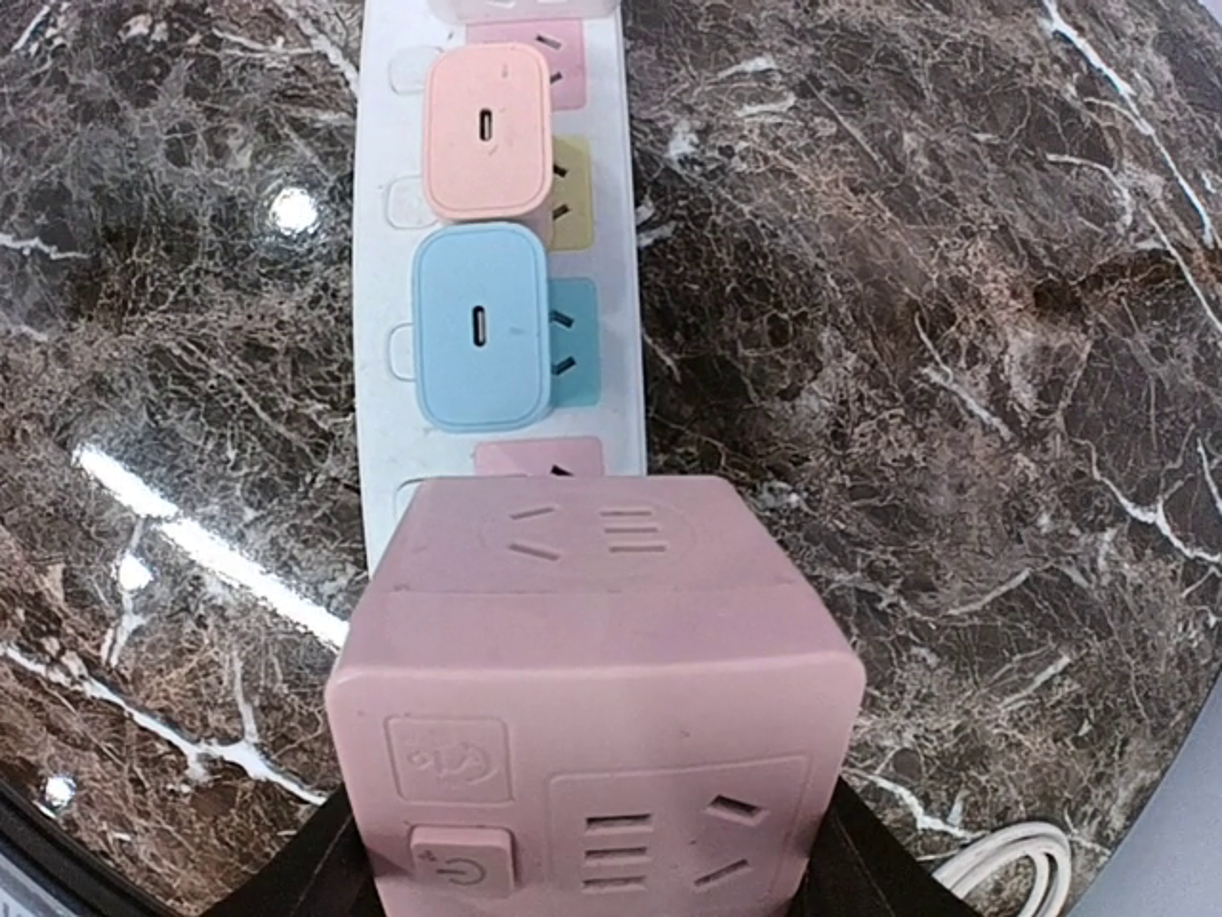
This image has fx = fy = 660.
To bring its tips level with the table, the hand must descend 4.4 in.
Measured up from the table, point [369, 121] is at 1.2 in.
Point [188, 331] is 0.0 in above the table.
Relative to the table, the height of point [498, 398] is 2.8 in.
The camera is 8.0 in above the table.
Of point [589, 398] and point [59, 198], point [59, 198] is lower.
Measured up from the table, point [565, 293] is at 1.2 in.
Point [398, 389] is 1.2 in above the table.
